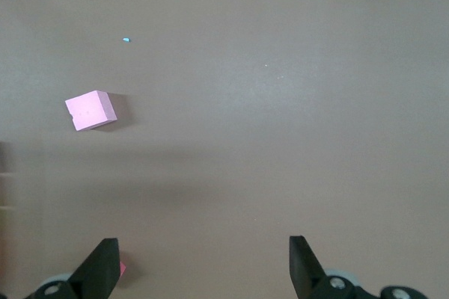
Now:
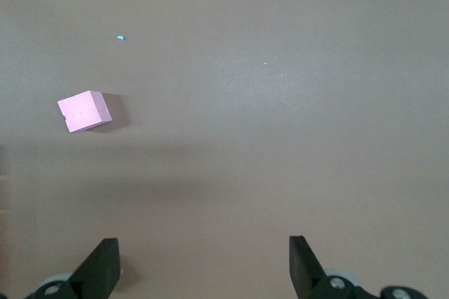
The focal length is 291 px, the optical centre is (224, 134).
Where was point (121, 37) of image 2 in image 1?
[127, 39]
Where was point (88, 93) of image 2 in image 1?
[95, 92]
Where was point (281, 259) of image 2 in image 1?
[281, 256]
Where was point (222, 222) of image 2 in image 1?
[223, 219]
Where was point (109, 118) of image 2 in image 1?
[114, 117]
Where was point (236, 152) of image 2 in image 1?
[237, 152]
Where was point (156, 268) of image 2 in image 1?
[159, 265]
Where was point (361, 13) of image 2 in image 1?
[358, 17]
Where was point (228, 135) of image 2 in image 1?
[230, 135]
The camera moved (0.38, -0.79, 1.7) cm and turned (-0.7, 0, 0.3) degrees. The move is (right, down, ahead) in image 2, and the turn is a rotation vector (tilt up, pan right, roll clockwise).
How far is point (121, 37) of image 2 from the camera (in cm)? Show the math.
Same point in image 1: (127, 39)
Lens distortion: small
Without the rotation = (127, 39) rotated by (0.7, 0, -0.3) degrees = (126, 36)
Parallax in x = 126 - 121 = 5 px, too small to triangulate
Depth by eye ≈ 56.3 cm
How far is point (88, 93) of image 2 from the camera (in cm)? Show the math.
Same point in image 1: (95, 92)
Lens distortion: small
Without the rotation = (95, 92) rotated by (0.7, 0, -0.3) degrees = (95, 89)
Parallax in x = 95 - 88 = 7 px, too small to triangulate
Depth by eye ≈ 51.4 cm
